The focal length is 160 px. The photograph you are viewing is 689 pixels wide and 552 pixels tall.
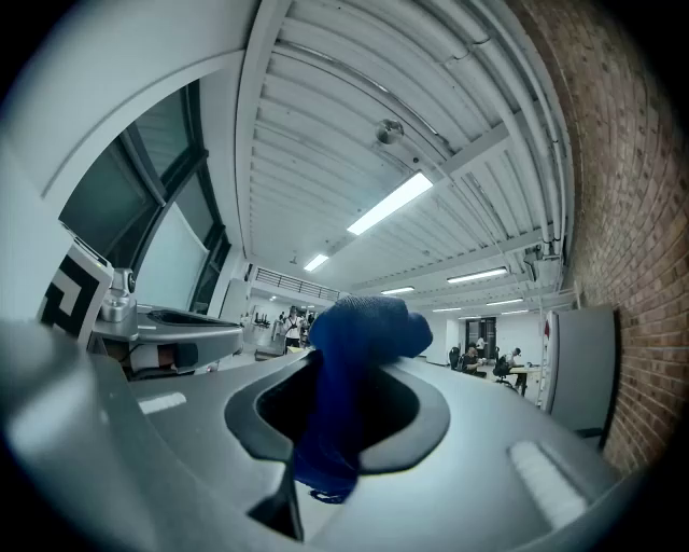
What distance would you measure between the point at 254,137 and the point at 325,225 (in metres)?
1.57

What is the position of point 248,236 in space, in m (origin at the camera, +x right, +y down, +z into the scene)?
(-2.050, -0.718, 3.124)

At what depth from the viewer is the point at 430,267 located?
3173 mm

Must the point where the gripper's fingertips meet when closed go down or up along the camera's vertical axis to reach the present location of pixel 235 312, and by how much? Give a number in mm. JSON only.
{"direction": "down", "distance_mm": 799}

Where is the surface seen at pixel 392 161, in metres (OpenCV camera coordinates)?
(0.457, -1.032, 1.328)

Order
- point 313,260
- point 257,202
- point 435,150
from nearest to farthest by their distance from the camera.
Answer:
point 435,150
point 257,202
point 313,260

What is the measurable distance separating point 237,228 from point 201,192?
93.4cm

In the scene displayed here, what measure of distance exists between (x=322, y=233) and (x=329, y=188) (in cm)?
106.5

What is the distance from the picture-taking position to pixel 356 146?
4.081 ft

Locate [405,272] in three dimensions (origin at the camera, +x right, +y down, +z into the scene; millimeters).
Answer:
(1486, 47, 3772)

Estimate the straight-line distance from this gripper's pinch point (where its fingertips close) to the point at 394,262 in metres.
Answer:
3.49

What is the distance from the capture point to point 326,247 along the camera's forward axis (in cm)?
325.4

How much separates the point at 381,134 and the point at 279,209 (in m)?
1.91

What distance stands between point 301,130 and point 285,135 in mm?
170

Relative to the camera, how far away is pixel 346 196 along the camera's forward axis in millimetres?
1882

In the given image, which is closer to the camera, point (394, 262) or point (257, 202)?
point (257, 202)

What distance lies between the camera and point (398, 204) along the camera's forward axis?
1.41m

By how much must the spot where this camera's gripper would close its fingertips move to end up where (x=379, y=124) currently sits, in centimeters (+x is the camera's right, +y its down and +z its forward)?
(23.6, -99.4, 71.6)

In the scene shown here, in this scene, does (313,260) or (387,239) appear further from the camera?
(313,260)

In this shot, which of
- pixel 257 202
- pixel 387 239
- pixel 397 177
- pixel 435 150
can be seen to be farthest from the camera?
pixel 387 239

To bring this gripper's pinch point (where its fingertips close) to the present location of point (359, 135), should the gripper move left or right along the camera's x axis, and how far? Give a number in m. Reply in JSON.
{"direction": "right", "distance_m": 0.135}

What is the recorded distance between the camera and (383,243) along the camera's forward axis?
9.026 ft

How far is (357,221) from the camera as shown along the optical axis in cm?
177.5

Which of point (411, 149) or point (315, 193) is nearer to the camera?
point (411, 149)

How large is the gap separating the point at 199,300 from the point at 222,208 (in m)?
1.88

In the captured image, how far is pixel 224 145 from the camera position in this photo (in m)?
1.10

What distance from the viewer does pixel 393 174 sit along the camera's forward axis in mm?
1463
